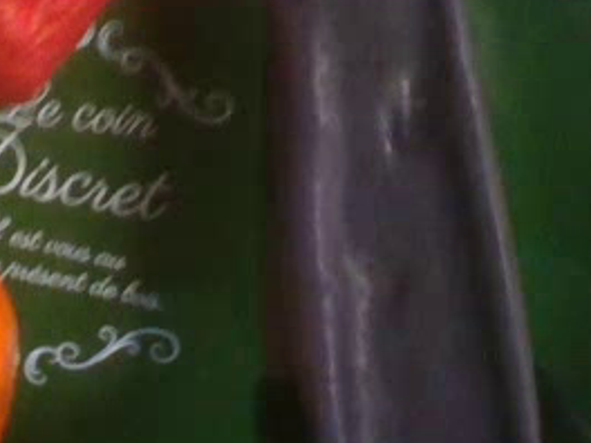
A string stretched from the spot at (271, 151) to the purple eggplant seen at (383, 177) would measure 1.5 cm.
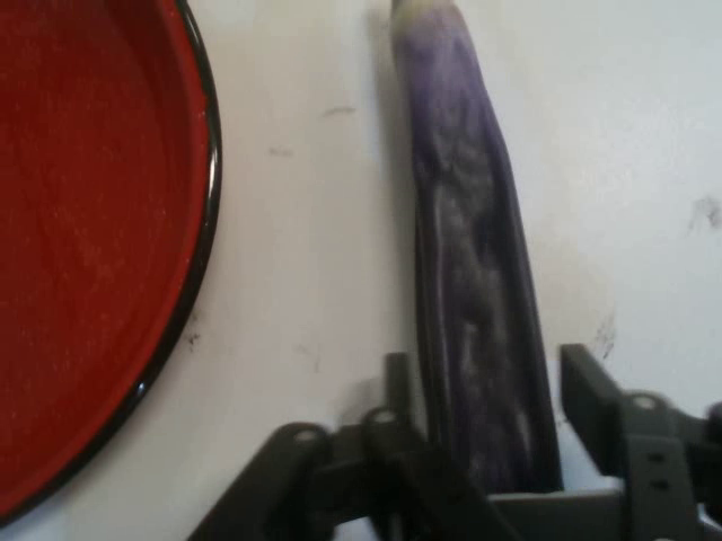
A string stretched from the eggplant seen at (467, 259) to the spot at (336, 413) would measure 7.2 cm.
